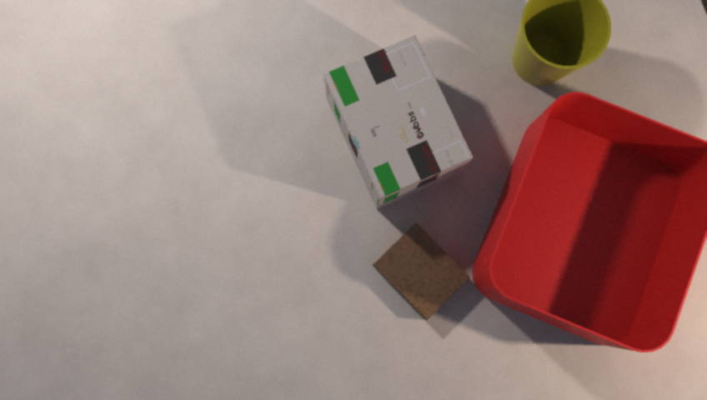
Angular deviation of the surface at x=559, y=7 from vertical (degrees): 8
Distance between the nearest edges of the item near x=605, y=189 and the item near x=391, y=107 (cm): 5.1
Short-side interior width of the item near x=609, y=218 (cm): 18.0
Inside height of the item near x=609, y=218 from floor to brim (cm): 9.6
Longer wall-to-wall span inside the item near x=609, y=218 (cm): 21.4
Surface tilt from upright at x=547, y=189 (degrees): 90
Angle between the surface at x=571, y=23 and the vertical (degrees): 8
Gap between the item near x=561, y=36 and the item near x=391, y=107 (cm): 9.6
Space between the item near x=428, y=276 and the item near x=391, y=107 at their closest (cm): 3.2
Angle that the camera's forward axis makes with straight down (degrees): 8
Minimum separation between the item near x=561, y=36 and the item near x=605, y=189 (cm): 2.3
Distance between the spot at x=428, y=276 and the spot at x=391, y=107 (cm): 18.4
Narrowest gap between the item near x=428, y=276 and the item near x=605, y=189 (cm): 0.6
